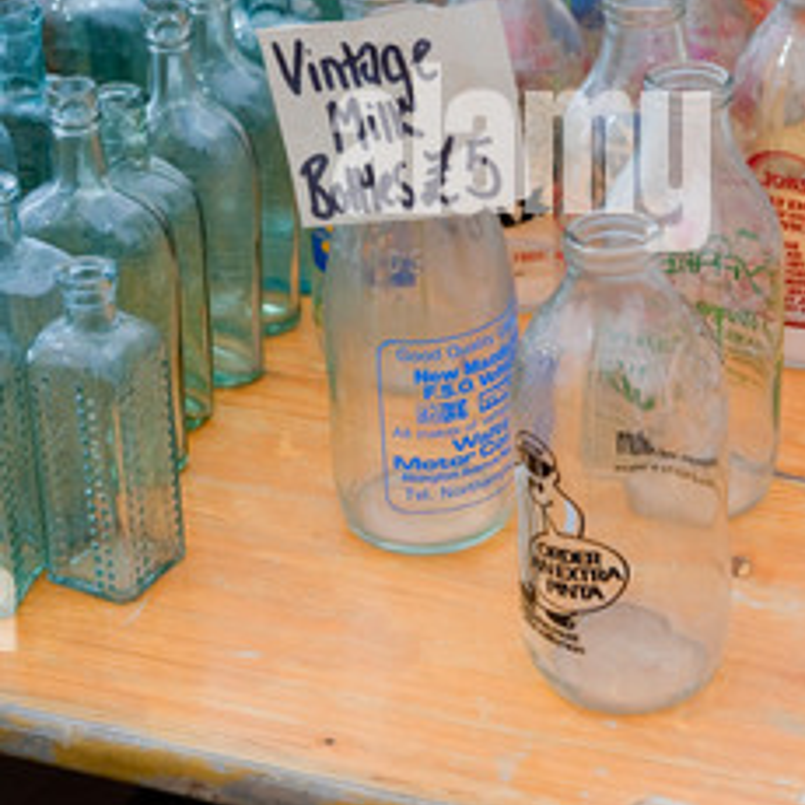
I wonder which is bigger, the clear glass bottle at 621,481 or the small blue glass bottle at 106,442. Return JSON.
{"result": "clear glass bottle"}
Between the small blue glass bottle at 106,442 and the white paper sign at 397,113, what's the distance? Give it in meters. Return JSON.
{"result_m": 0.18}
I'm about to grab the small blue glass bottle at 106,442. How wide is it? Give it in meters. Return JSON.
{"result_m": 0.05}
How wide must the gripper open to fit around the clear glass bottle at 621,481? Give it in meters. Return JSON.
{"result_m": 0.08}
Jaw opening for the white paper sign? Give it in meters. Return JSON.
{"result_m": 0.10}
